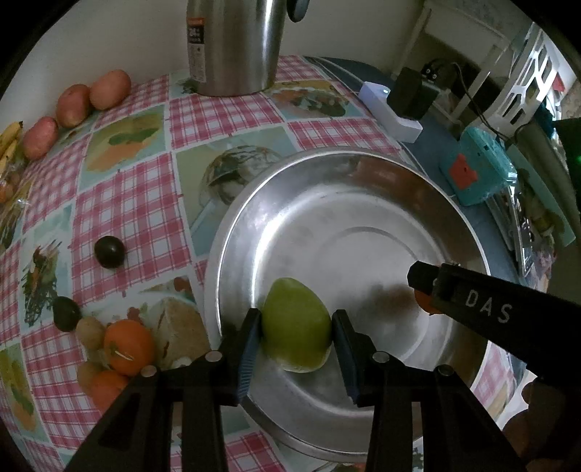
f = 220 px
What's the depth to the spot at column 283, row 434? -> 8.8cm.
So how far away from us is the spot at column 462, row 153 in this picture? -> 19.3cm.
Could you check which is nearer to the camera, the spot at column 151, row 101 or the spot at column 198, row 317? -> The spot at column 198, row 317.
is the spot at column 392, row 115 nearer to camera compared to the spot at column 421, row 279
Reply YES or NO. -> NO.
